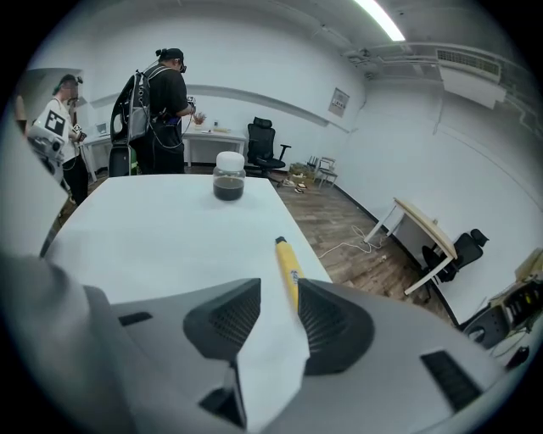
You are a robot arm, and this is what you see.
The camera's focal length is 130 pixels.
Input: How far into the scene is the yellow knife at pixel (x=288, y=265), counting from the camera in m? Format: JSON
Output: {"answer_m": 0.20}
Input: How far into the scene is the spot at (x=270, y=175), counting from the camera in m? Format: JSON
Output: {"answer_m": 2.62}
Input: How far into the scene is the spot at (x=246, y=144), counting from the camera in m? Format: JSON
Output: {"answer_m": 2.24}
